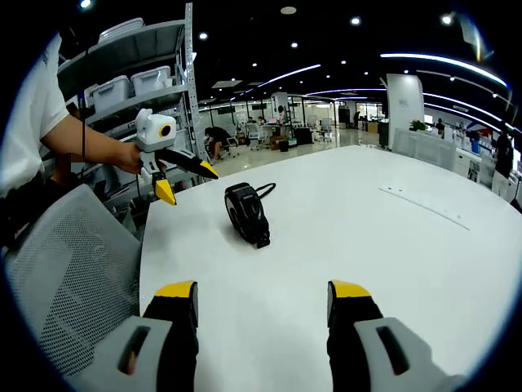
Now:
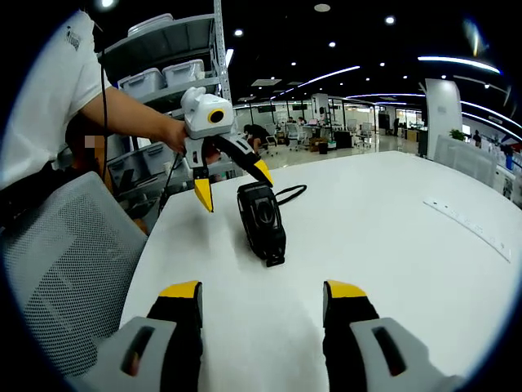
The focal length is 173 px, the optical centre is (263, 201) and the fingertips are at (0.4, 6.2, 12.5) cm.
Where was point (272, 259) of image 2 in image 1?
[261, 242]
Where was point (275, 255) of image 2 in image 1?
[263, 238]
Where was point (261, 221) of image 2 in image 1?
[249, 213]
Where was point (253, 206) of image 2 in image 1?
[242, 202]
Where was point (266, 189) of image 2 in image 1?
[250, 188]
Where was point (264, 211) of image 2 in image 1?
[252, 204]
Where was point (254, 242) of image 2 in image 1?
[244, 230]
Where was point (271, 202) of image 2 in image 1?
[255, 198]
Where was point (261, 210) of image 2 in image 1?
[249, 204]
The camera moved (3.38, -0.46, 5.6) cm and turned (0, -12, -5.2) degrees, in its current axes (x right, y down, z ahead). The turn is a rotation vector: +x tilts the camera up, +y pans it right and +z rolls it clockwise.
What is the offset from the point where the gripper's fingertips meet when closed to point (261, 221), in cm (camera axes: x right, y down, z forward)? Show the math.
Match in image 1: (249, 213)
Lens distortion: small
Without the rotation = (249, 213) rotated by (0, 12, 5.2) degrees = (284, 213)
Parallax in x = 284 − 261 = 23 px
Pixels from centre = 284 − 263 = 21 px
Depth = (focal length × move right − pixels from centre × move ahead) / parallax = (173 × 3.38 − 21 × 5.6) / 23 = (584.74 − 117.6) / 23 = 467.14 / 23 = 20.3 cm
Right of the camera = (x − centre x) × depth / focal length = (261 − 263) × 20.3 / 173 = -0.2 cm
Down from the camera = (y − centre y) × depth / focal length = (221 − 201) × 20.3 / 173 = 2.3 cm
From the fingertips = (right, down, depth) − fingertips = (-0.2, 2.3, 20.3) − (0.4, 6.2, 12.5) = (-0.6, -3.9, 7.8) cm
Would closing now pinch that exact spot? no
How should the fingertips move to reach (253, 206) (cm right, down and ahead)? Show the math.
Match in image 1: (242, 202)
Lens distortion: small
Without the rotation = (242, 202) rotated by (0, 12, 5.2) degrees = (278, 202)
Parallax in x = 278 − 253 = 25 px
Pixels from centre = 278 − 263 = 15 px
Depth = (focal length × move right − pixels from centre × move ahead) / parallax = (173 × 3.38 − 15 × 5.6) / 25 = (584.74 − 84) / 25 = 500.74 / 25 = 20.0 cm
Right of the camera = (x − centre x) × depth / focal length = (253 − 263) × 20.0 / 173 = -1.2 cm
Down from the camera = (y − centre y) × depth / focal length = (206 − 201) × 20.0 / 173 = 0.6 cm
From the fingertips = (right, down, depth) − fingertips = (-1.2, 0.6, 20.0) − (0.4, 6.2, 12.5) = (-1.6, -5.6, 7.5) cm
Would closing now pinch that exact spot? no
